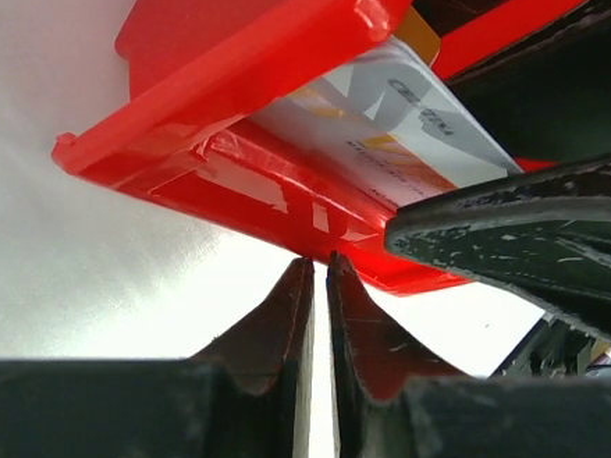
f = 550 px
Pixel [528, 241] sits deeper in the scene than pixel [551, 416], by 0.063 m.
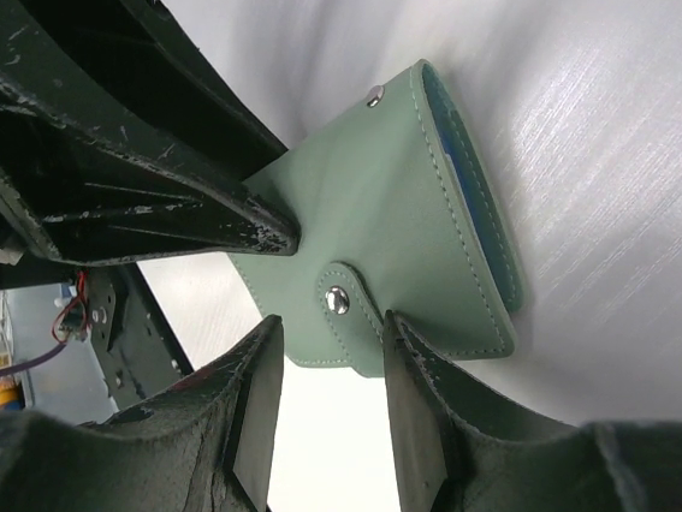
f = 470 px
Pixel [166, 363] sits deeper in the scene than pixel [284, 504], by 0.084 m.
